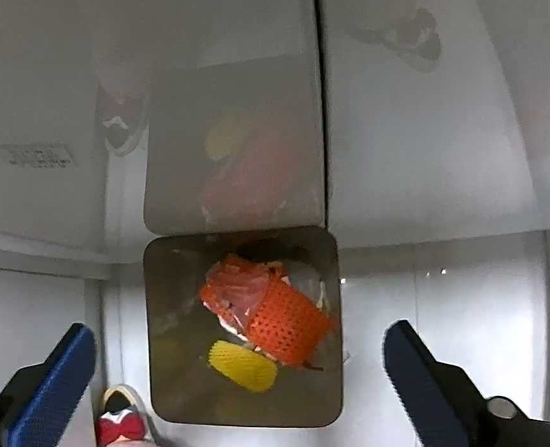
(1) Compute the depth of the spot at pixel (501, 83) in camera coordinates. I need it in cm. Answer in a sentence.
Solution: The z-distance from the camera to the spot at pixel (501, 83) is 11.6 centimeters.
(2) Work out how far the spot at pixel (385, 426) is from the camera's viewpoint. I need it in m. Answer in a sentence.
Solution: The distance from the camera to the spot at pixel (385, 426) is 0.628 meters.
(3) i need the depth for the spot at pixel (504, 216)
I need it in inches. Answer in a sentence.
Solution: The depth of the spot at pixel (504, 216) is 16.5 inches.
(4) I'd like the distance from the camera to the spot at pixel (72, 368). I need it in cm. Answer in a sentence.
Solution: The camera is separated from the spot at pixel (72, 368) by 8.5 centimeters.
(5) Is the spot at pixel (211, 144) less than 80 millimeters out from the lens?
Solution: no
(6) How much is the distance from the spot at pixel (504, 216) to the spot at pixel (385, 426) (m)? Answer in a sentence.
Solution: The spot at pixel (385, 426) lies at a distance from the spot at pixel (504, 216) of about 0.435 meters.
